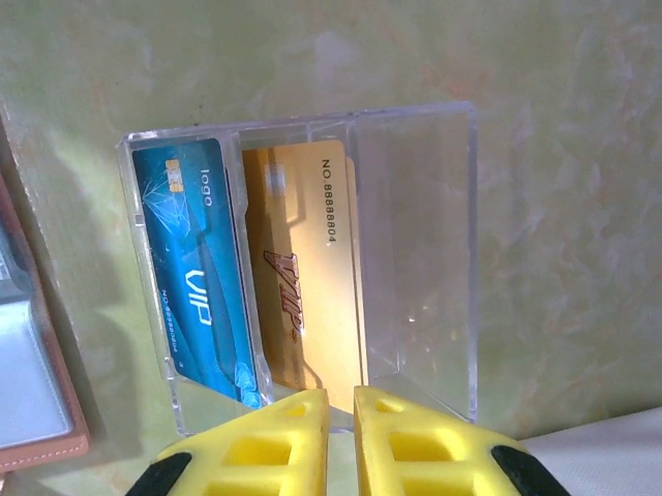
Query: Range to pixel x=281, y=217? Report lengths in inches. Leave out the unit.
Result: 5.3
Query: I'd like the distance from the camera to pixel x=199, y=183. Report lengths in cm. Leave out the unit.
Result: 13.0
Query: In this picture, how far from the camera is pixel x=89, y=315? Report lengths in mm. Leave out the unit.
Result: 171
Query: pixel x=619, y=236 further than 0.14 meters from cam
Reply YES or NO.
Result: YES
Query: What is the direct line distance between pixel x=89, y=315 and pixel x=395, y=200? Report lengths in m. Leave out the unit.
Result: 0.141
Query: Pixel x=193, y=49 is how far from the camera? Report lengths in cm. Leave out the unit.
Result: 15.4
